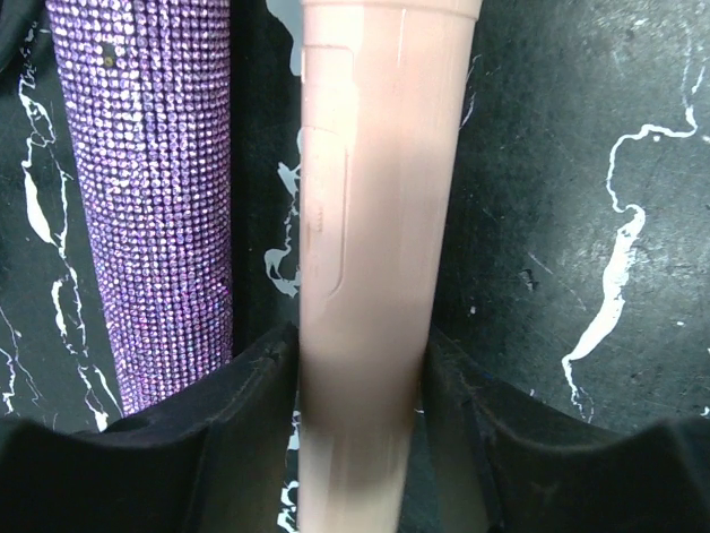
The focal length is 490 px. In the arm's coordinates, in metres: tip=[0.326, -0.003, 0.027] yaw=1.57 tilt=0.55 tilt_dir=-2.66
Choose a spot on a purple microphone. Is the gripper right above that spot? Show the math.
Purple microphone: pixel (141, 48)
Where the gripper would land: (356, 334)
Error right in the picture ≈ -0.039 m
Error up in the picture ≈ 0.079 m
Picture right, in the arm's axes = (cos(yaw), sin(yaw)) = (cos(1.57), sin(1.57)) = (0.001, 1.000)
Picture up, in the arm's axes = (-sin(yaw), cos(yaw)) = (-1.000, 0.001)
Move = error right × picture right + error up × picture up = -0.039 × (0.001, 1.000) + 0.079 × (-1.000, 0.001) = (-0.079, -0.039) m
Goal = tip + move = (0.326, -0.003) + (-0.079, -0.039) = (0.247, -0.042) m
Distance to move = √((-0.079)² + (-0.039)²) = 0.088 m
Lined up (within 0.02 m)? 0.088 ≥ 0.02, so no
